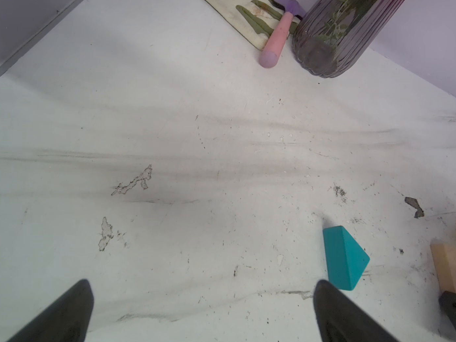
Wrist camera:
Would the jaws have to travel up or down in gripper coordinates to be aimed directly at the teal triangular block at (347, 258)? down
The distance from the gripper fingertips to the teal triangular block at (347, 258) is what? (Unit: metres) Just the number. 0.20
